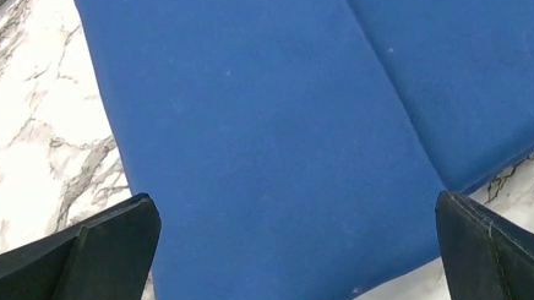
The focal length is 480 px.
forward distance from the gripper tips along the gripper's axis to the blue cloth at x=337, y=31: 11.9 cm
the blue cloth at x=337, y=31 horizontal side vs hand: right
